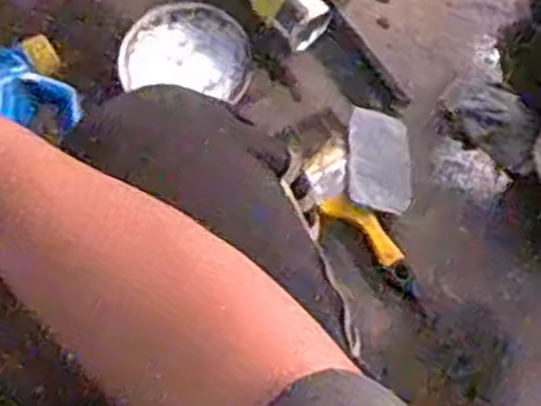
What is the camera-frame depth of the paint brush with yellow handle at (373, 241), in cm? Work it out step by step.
Edge pixels: (322, 203), (417, 298)
Actual size across the view: about 14.5 cm
Apparent size = sqrt((417 - 322)^2 + (298 - 203)^2) = 134 px
Focal length: about 880 px
Depth = focal length * actual size / apparent size = 880 * 14.5 / 134 = 95.2 cm
